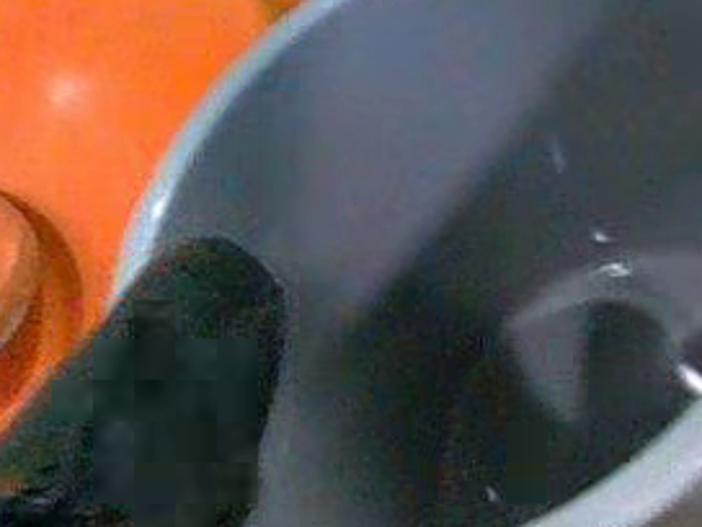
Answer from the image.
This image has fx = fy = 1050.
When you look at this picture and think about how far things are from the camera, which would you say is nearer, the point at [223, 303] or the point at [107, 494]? The point at [107, 494].
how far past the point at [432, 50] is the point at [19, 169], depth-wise About 100 mm.
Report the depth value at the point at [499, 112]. About 142 mm.
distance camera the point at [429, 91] About 139 mm.
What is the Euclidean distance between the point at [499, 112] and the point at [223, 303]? About 62 mm.
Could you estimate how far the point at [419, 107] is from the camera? About 141 mm.
